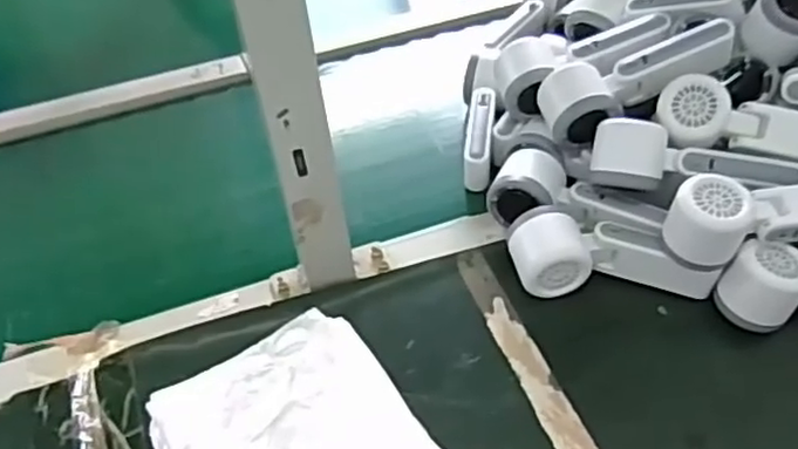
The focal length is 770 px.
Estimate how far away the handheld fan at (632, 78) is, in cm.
65.5
